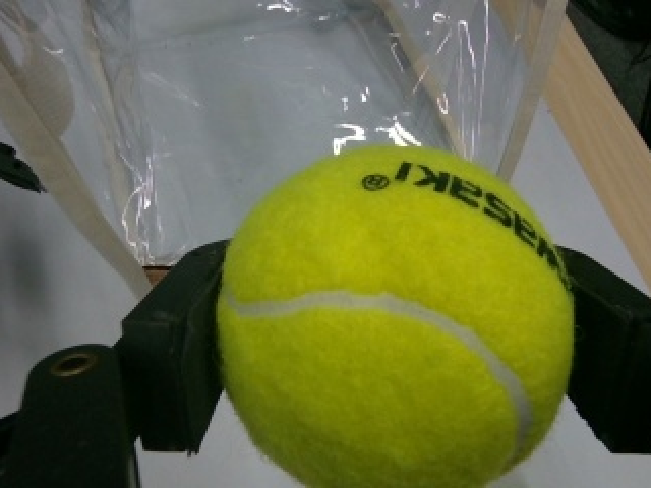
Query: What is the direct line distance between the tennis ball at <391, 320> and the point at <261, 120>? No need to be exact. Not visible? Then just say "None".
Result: 30 cm
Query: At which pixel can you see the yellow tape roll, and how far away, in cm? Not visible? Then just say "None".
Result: None
